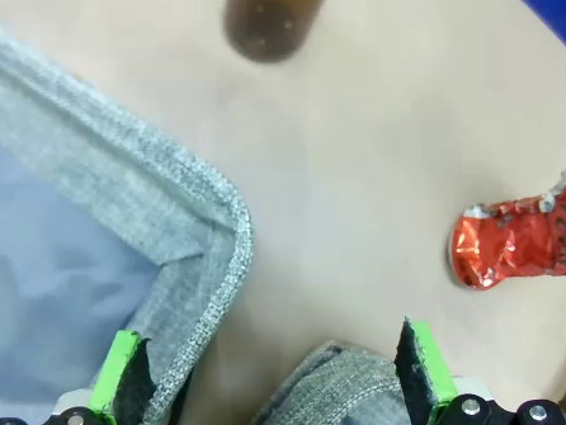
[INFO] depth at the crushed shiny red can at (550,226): 21.1 cm
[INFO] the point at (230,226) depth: 17.6 cm
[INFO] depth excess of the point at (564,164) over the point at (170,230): 8.5 cm
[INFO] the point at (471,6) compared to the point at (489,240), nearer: the point at (489,240)
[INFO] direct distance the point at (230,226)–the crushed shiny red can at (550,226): 16.2 cm
